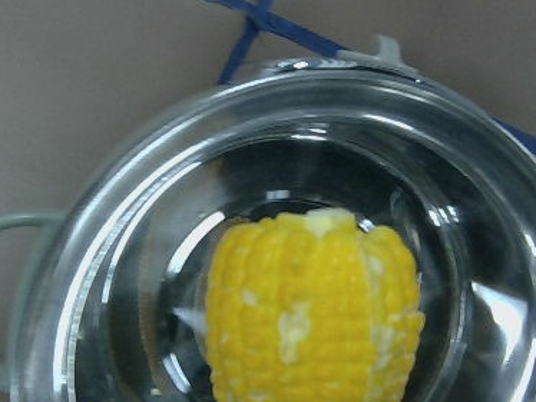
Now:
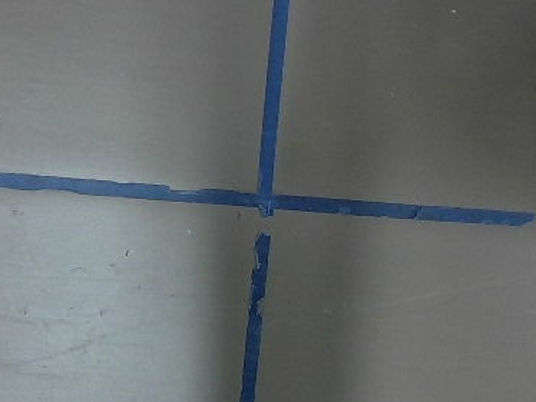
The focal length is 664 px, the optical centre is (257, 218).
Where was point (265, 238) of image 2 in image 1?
out of view
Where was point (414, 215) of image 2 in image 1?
out of view
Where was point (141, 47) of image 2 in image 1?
out of view
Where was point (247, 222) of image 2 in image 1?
out of view
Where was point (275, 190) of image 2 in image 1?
out of view
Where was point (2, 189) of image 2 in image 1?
out of view
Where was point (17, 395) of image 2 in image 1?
out of view
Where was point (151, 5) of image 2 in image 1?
out of view
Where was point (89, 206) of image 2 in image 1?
out of view
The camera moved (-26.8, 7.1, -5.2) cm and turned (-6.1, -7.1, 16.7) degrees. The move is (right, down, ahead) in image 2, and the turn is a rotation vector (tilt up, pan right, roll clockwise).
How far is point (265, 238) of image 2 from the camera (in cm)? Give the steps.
Match in image 1: out of view, so can't triangulate
Depth ≈ 44.0 cm
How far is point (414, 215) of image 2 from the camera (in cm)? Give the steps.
Match in image 1: out of view, so can't triangulate
Depth ≈ 44.4 cm
